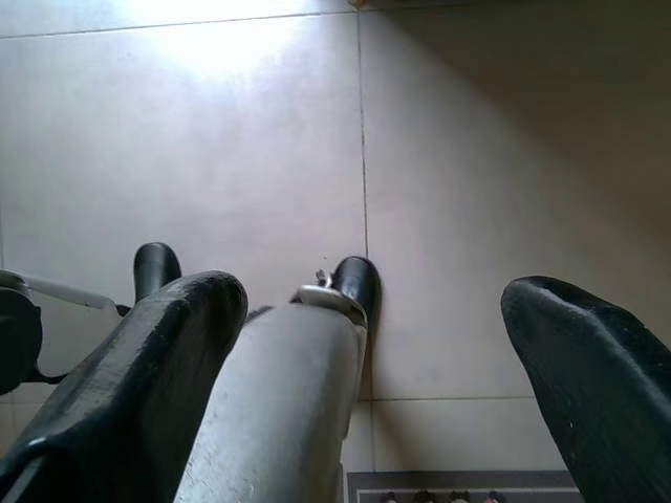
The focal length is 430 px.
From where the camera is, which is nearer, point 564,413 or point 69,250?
point 564,413

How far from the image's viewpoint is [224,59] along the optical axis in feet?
2.106

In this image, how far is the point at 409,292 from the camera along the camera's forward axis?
2.047 feet

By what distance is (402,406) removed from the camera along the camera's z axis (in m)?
0.626

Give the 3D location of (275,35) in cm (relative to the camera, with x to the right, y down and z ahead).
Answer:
(-9.2, -31.8, 63.6)

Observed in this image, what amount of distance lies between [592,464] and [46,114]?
81.8 centimetres

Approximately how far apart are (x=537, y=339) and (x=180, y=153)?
650 mm

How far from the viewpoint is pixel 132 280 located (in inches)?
26.11

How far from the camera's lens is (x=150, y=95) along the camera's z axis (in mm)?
652

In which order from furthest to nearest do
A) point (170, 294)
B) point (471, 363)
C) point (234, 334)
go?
point (471, 363)
point (234, 334)
point (170, 294)

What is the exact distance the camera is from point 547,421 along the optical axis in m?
0.086

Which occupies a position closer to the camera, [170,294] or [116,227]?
[170,294]

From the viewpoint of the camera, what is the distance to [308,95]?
0.634m

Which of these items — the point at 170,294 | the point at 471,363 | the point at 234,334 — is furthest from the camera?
the point at 471,363

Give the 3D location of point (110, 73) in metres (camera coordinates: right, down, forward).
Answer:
(-0.352, -0.269, 0.657)

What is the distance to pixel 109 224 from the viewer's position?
0.664m

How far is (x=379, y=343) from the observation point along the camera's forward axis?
2.065ft

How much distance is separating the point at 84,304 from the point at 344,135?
413 millimetres

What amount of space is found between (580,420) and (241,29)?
695 millimetres

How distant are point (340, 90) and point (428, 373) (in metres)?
0.438

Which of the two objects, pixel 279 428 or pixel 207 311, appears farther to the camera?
pixel 279 428

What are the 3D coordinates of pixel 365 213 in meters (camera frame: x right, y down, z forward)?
(0.043, -0.049, 0.629)

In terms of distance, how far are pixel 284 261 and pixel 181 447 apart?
0.571 m
